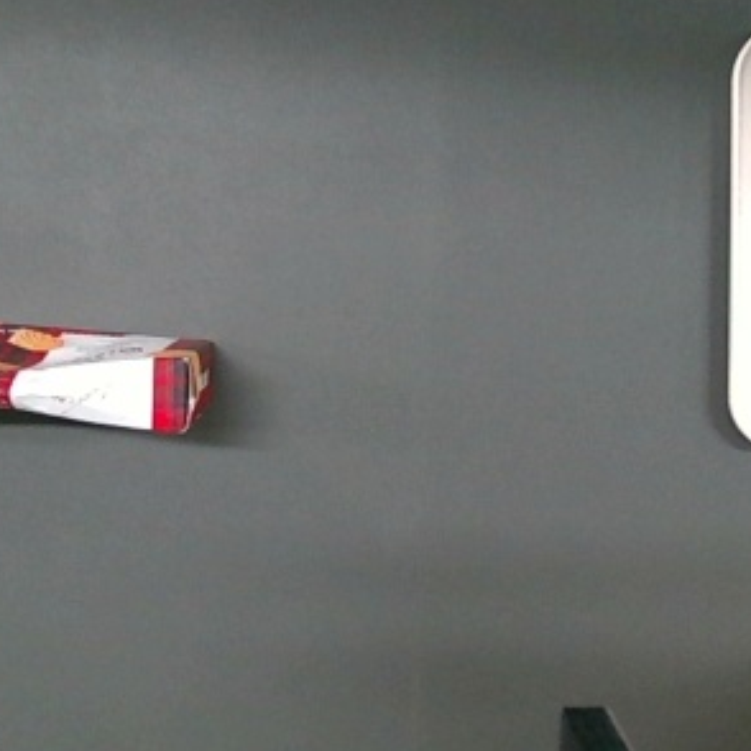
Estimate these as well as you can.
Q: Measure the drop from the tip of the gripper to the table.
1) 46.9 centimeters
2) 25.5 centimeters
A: 1)
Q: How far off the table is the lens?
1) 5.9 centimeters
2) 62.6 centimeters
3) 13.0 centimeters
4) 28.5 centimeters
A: 2)
